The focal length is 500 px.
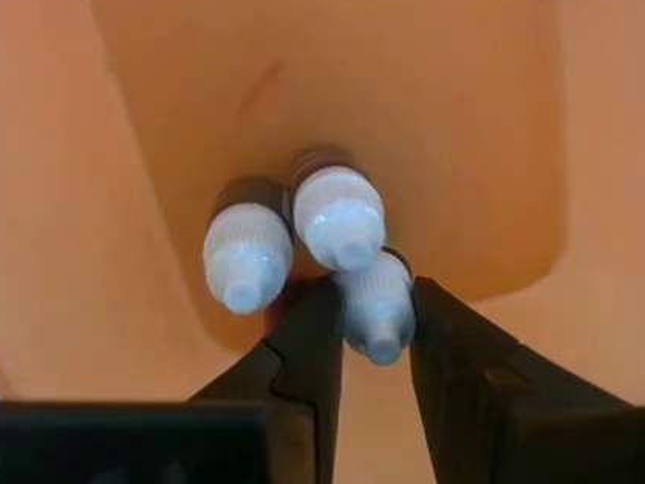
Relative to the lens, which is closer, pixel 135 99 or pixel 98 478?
pixel 98 478

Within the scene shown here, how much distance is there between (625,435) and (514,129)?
0.337ft

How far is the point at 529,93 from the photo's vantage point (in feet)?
0.413

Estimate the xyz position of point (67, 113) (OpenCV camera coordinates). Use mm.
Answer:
(-59, -30, 116)

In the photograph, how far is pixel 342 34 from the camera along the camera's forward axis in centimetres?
11.7

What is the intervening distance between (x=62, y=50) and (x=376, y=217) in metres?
0.080

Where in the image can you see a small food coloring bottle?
(373, 302)

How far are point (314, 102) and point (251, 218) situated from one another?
0.121 ft

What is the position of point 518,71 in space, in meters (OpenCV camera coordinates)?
(0.049, -0.043, 0.124)

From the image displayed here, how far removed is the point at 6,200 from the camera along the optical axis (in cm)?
12.1

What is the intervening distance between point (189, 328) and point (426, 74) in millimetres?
91

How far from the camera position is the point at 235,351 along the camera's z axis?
0.467 feet

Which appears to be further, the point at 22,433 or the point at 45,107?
the point at 45,107

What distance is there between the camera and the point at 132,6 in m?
0.110

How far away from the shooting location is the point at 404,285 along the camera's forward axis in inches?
4.10

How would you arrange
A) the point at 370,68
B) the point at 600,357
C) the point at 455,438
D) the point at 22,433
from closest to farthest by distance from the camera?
the point at 22,433 < the point at 455,438 < the point at 370,68 < the point at 600,357

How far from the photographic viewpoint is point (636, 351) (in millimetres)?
158

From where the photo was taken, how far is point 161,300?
0.441 feet
